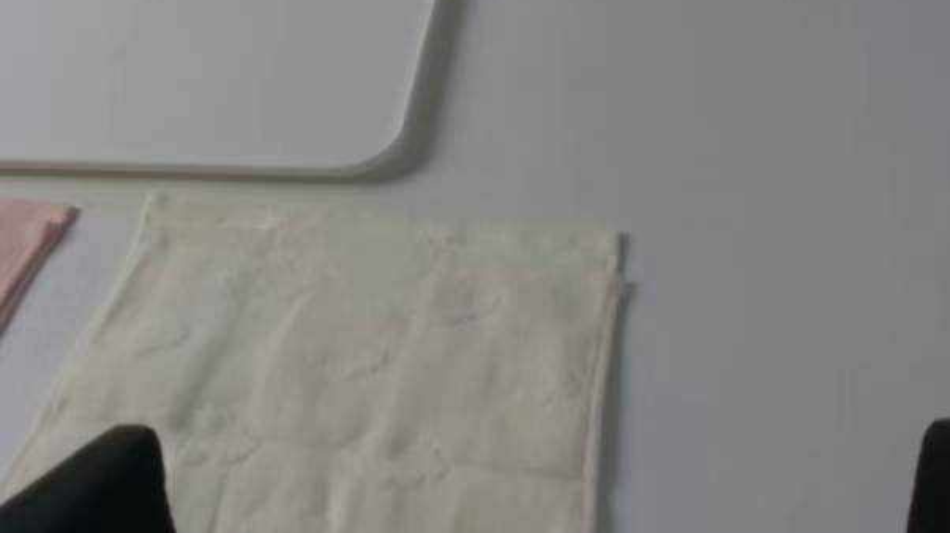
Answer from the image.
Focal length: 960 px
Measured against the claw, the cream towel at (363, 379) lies left.
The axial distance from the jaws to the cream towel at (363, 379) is 0.263 m.
